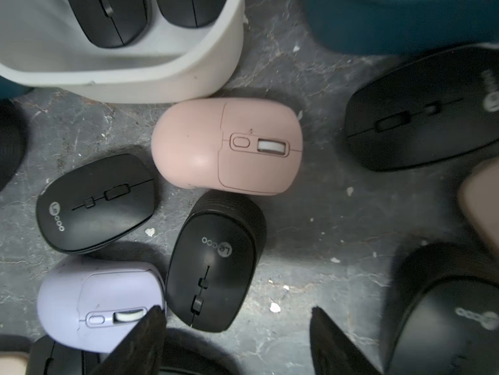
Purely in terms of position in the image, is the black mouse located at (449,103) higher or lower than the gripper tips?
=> Higher.
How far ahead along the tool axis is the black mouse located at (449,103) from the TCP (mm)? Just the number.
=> 65
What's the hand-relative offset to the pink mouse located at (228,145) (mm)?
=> left: 8, up: 54 and forward: 65
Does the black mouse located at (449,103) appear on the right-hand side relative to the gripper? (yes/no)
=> Yes.
